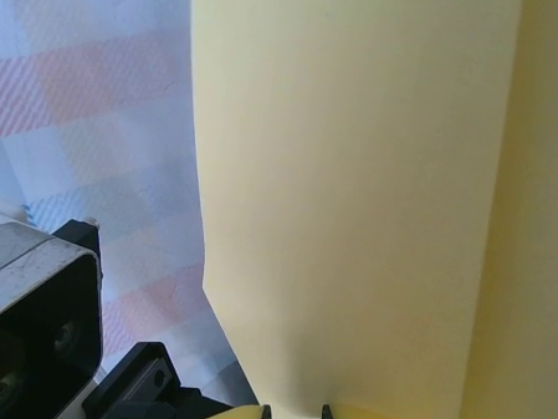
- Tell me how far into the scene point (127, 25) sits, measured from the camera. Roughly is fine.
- 15 cm
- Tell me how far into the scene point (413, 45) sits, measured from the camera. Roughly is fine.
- 7 cm
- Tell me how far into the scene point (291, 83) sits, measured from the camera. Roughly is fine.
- 8 cm
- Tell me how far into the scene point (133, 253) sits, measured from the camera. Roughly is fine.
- 24 cm
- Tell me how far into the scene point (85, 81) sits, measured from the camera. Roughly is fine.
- 20 cm
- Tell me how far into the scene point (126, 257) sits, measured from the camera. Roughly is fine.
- 26 cm
